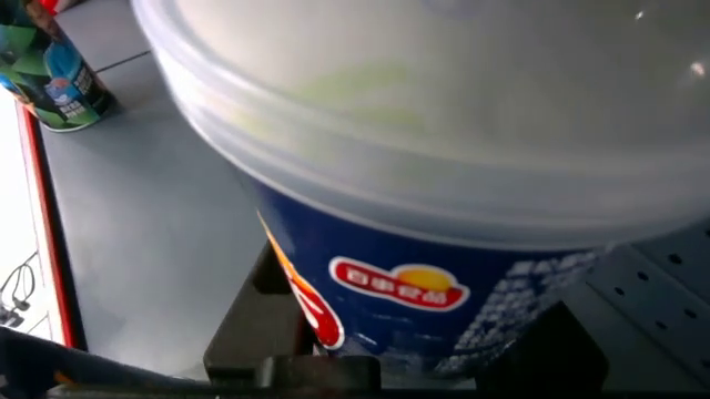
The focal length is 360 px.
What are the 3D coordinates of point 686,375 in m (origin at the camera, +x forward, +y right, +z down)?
(0.195, 0.180, 0.094)

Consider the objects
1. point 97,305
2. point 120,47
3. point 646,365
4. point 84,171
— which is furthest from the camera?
point 120,47

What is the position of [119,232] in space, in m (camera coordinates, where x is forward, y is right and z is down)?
(0.276, -0.176, 0.024)

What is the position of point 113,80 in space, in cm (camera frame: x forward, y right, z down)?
(38.6, -25.2, -12.8)

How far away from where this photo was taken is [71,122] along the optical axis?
0.334 meters

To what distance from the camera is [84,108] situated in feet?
1.086

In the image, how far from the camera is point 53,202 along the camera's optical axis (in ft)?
0.974

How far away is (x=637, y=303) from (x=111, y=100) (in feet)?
1.515

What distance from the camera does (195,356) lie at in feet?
0.721

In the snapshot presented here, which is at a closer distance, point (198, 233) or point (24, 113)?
point (198, 233)

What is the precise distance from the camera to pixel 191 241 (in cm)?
26.8

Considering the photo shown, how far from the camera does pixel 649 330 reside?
0.205 metres

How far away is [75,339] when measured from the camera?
0.231 metres

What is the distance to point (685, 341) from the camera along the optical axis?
19.1 centimetres

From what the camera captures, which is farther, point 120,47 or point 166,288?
point 120,47

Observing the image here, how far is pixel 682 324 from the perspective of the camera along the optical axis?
0.613 feet

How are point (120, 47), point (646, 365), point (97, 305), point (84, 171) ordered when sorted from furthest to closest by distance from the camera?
point (120, 47)
point (84, 171)
point (97, 305)
point (646, 365)

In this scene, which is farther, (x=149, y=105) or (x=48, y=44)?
(x=149, y=105)

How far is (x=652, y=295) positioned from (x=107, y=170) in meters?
0.398

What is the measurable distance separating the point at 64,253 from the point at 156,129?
5.16 inches

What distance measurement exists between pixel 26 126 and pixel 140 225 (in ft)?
0.629

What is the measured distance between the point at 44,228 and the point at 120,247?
2.78 inches
